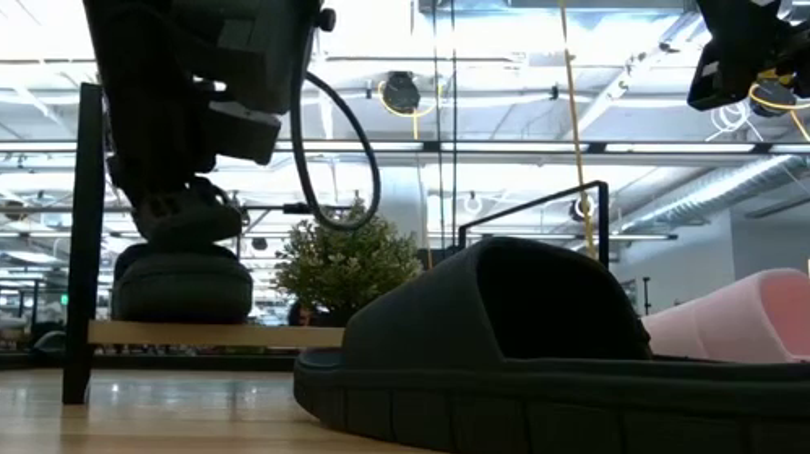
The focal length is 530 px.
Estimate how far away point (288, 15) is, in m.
0.275
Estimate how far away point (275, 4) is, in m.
0.265
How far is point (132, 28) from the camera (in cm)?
29.4
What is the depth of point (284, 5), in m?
0.269
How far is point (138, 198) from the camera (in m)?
0.319
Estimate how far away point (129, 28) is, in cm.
29.4
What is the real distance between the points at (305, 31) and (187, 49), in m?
0.068
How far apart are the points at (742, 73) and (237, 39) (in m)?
0.333
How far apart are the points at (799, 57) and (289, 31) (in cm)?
33.5
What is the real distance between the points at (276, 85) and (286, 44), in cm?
2.1
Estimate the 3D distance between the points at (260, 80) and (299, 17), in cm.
4.4
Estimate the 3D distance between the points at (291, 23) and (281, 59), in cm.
1.9
